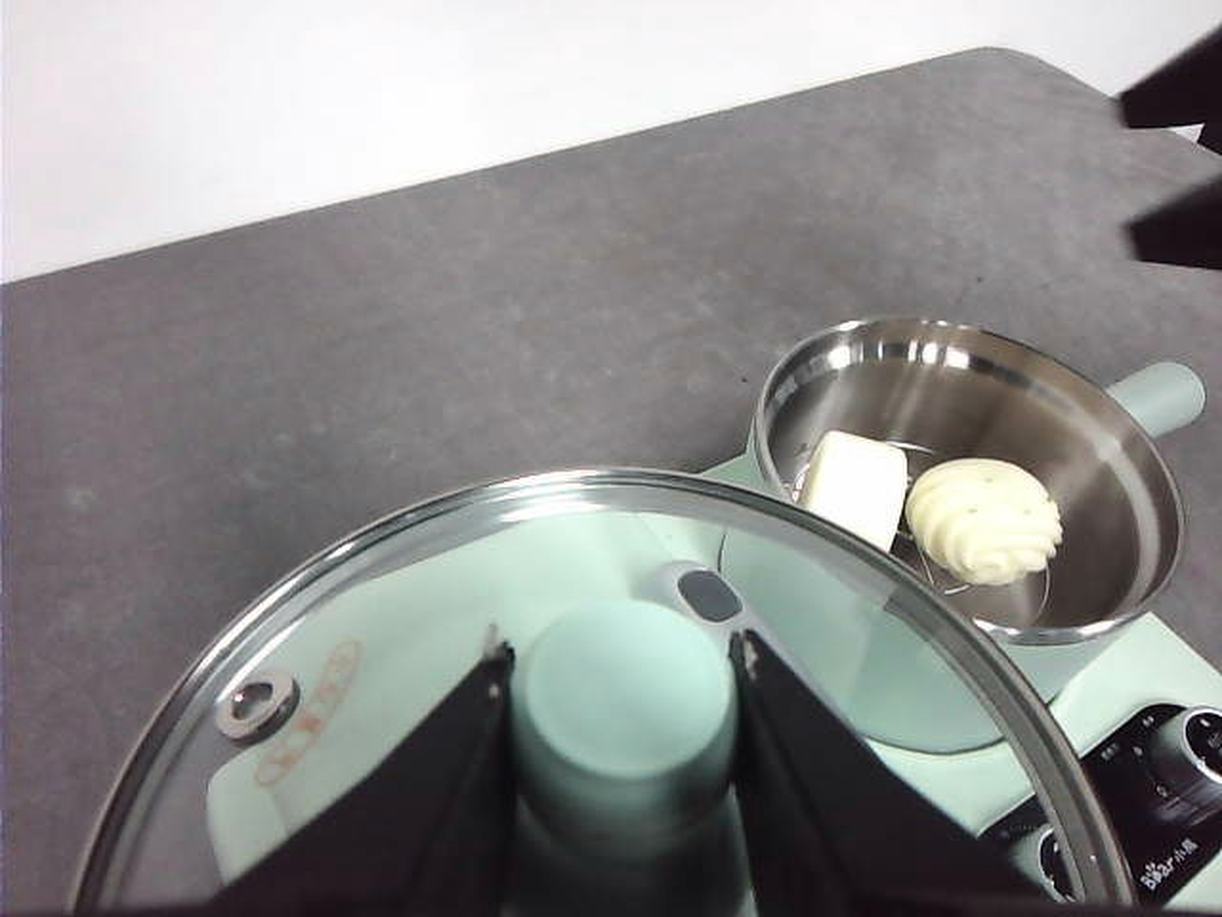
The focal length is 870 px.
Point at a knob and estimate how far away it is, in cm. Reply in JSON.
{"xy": [1186, 746], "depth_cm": 32.6}
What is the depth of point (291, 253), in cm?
59.8
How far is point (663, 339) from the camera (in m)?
0.566
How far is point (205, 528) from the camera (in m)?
0.442
